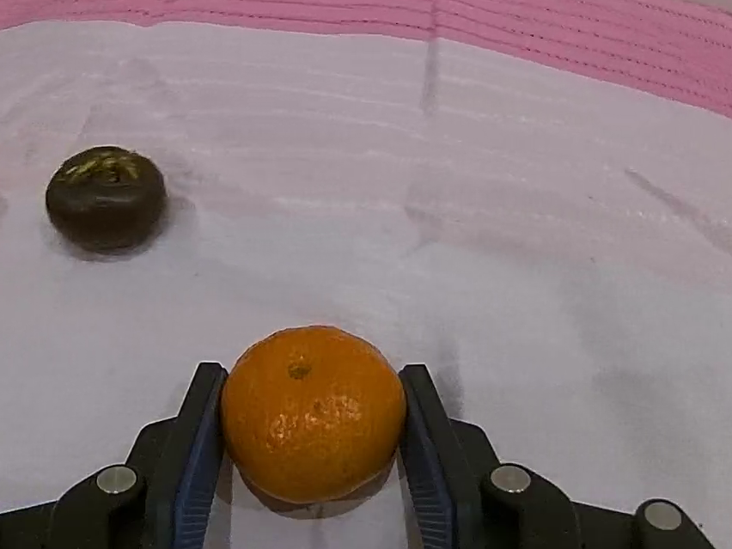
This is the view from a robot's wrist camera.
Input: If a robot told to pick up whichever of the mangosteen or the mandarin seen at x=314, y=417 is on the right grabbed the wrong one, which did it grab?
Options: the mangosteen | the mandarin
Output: the mangosteen
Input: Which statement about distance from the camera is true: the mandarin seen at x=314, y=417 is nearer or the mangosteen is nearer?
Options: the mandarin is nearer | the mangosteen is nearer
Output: the mandarin is nearer
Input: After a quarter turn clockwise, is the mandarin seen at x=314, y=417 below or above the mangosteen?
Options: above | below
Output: below
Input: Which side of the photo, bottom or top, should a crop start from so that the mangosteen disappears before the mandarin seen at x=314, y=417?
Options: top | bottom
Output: top
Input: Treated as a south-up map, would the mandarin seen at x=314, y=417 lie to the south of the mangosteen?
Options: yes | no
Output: no
